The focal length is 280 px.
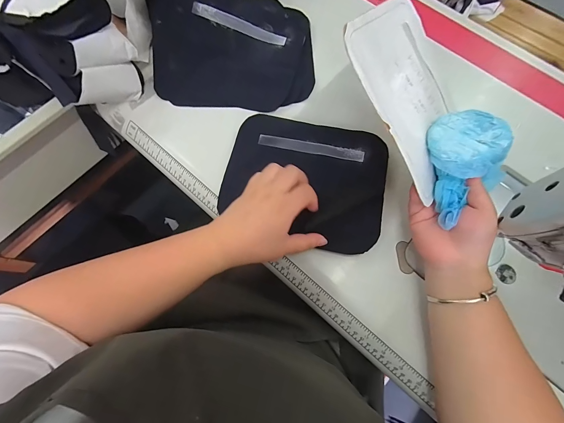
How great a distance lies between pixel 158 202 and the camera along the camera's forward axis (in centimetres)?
101.7

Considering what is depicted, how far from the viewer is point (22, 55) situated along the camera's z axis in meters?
0.365

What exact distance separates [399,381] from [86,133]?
0.614 meters

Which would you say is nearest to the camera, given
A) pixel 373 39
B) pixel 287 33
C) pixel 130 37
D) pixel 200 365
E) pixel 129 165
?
pixel 200 365

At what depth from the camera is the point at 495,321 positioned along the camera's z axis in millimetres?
271

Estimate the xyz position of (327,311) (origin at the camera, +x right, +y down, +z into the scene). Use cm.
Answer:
(5.8, 12.8, 35.5)

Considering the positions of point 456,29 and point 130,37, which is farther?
point 456,29

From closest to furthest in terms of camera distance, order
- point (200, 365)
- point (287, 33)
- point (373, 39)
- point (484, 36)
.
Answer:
point (200, 365) → point (373, 39) → point (287, 33) → point (484, 36)

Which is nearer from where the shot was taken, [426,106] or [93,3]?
[426,106]

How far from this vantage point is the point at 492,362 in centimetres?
25.9

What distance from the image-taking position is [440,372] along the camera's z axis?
0.972 feet

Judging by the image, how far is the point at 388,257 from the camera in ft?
1.179

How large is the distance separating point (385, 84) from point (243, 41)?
0.905ft

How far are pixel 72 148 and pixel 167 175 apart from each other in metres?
0.217

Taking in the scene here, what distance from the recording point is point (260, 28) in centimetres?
44.6

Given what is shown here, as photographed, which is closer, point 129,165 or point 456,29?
point 456,29

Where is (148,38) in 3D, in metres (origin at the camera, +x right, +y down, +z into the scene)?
(-0.210, -0.272, 0.434)

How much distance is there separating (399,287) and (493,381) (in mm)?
122

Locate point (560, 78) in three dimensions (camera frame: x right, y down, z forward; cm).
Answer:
(51.4, -24.5, 50.9)

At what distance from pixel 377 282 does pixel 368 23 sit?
0.950ft

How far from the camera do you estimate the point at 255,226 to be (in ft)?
0.973

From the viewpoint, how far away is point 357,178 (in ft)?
1.241

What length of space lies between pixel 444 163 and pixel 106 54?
441 mm
